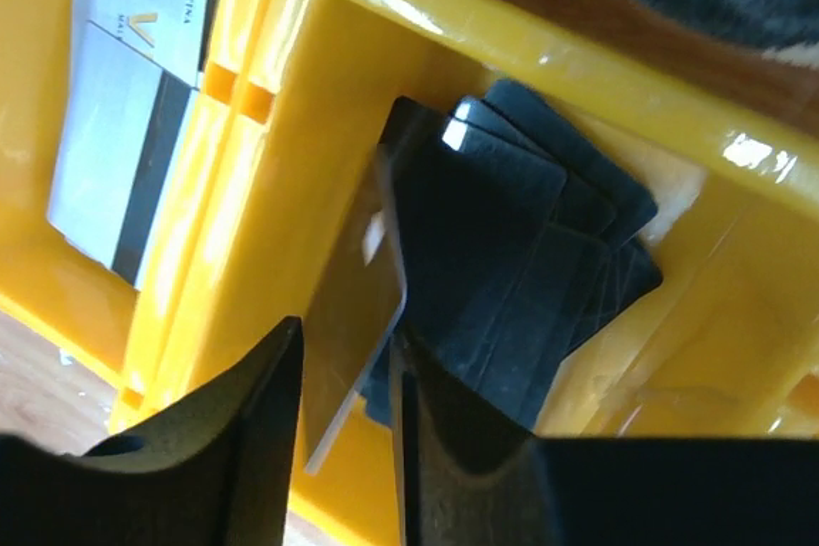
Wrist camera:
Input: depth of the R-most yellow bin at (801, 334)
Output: The camera is 0.102 m from the R-most yellow bin.
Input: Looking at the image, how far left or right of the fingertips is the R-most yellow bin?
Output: Estimate: 0.078 m right.
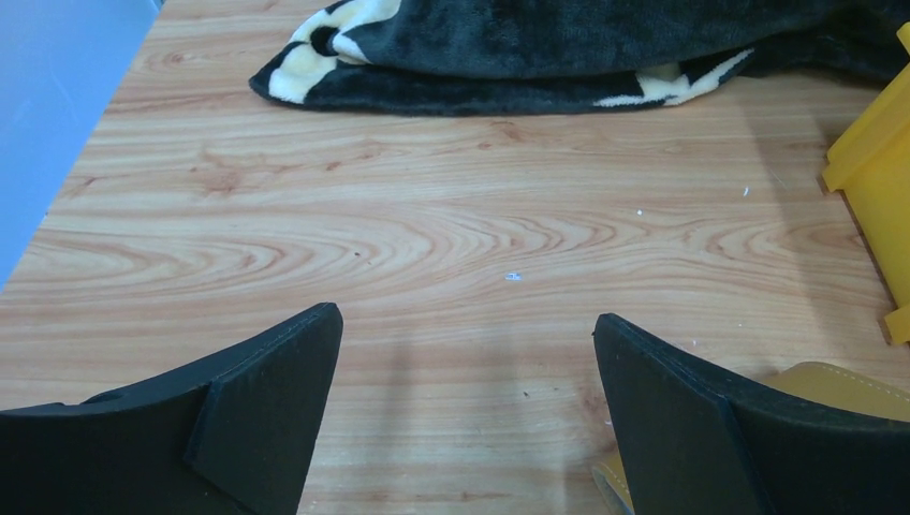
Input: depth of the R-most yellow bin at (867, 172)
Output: The camera is 0.236 m from the R-most yellow bin.
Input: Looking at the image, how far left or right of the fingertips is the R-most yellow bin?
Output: Estimate: 0.208 m right.
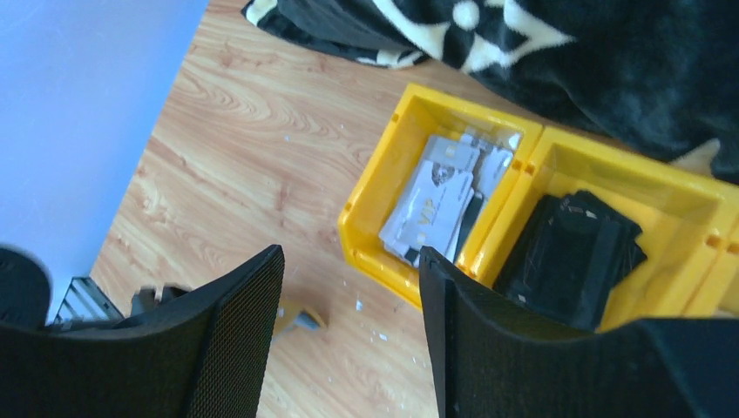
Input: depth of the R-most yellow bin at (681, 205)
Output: The camera is 0.256 m from the R-most yellow bin at (681, 205).
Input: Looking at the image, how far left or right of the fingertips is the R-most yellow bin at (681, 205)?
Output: Estimate: 0.223 m right.
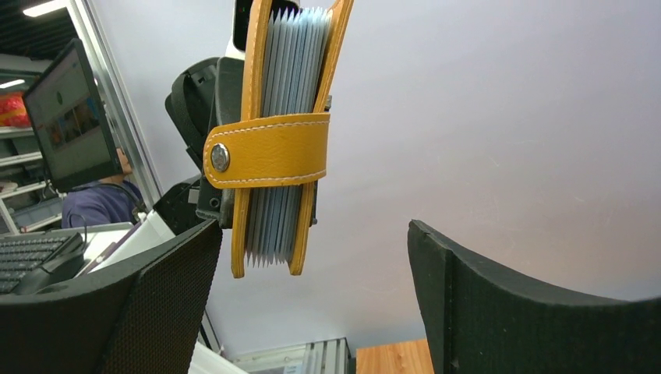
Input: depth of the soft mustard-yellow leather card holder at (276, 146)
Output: The camera is 0.105 m from the soft mustard-yellow leather card holder.
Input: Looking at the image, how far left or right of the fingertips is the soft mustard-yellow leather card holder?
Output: Estimate: 0.010 m left.
